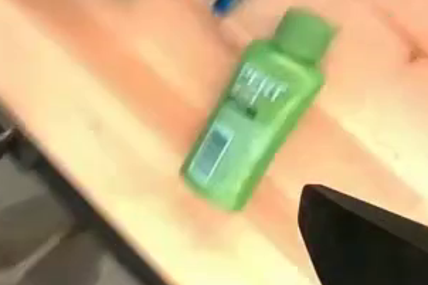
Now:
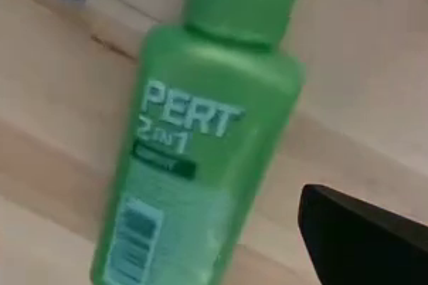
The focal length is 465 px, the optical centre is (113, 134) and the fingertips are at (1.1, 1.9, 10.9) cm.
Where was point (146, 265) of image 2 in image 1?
[212, 162]
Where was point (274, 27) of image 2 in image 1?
[316, 54]
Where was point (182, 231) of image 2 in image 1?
[240, 146]
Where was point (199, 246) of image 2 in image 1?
[248, 156]
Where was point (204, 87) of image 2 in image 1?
[272, 75]
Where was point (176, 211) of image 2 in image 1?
[240, 135]
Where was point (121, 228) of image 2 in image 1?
[207, 141]
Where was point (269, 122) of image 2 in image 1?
[301, 101]
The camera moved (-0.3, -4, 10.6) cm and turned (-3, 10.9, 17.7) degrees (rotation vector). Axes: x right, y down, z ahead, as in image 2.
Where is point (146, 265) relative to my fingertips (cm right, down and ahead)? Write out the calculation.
Match in image 1: (212, 162)
Lens distortion: small
Without the rotation = (212, 162) rotated by (3, -10.9, -17.7) degrees = (123, 120)
Parallax in y = 120 - 265 = -145 px
Pixels from centre = 120 - 134 = -14 px
Depth = (focal length * move down - pixels from centre * move ahead) / parallax = (465 * (-4) - (-14) * 10.6) / (-145) = (-1860 - (-148.4)) / (-145) = -1711.6 / (-145) = 11.8 cm
Right of the camera = (x - centre x) * depth / focal length = (146 - 113) * 11.8 / 465 = 0.8 cm
Down from the camera = (y - centre y) * depth / focal length = (265 - 134) * 11.8 / 465 = 3.3 cm
Offset = (right, down, depth) - fingertips = (0.8, 3.3, 11.8) - (1.1, 1.9, 10.9) = (-0.3, 1.4, 0.9) cm
Is that point where the fingertips would close? maybe
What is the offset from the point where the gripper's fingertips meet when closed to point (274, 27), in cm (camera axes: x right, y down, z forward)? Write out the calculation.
Match in image 1: (316, 54)
Lens distortion: small
Without the rotation = (316, 54) rotated by (3, -10.9, -17.7) degrees = (186, -8)
Parallax in x = 186 - 274 = -88 px
Pixels from centre = 186 - 113 = 73 px
Depth = (focal length * move right - pixels from centre * move ahead) / parallax = (465 * (-0.3) - 73 * 10.6) / (-88) = (-139.5 - 773.8) / (-88) = -913.3 / (-88) = 10.4 cm
Right of the camera = (x - centre x) * depth / focal length = (274 - 113) * 10.4 / 465 = 3.6 cm
Down from the camera = (y - centre y) * depth / focal length = (27 - 134) * 10.4 / 465 = -2.4 cm
Offset = (right, down, depth) - fingertips = (3.6, -2.4, 10.4) - (1.1, 1.9, 10.9) = (2.5, -4.3, -0.5) cm
Is that point where the fingertips would close? no
